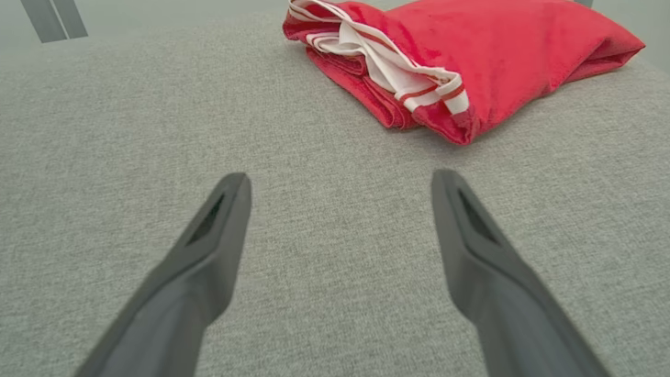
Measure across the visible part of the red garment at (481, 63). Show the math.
Physical size: about 22.5 cm
Endpoints: (325, 72), (631, 56)
Size in the image = sqrt((631 - 325)^2 + (72 - 56)^2) = 306 px
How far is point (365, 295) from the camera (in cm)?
19.2
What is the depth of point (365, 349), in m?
0.18
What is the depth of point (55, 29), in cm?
73.7
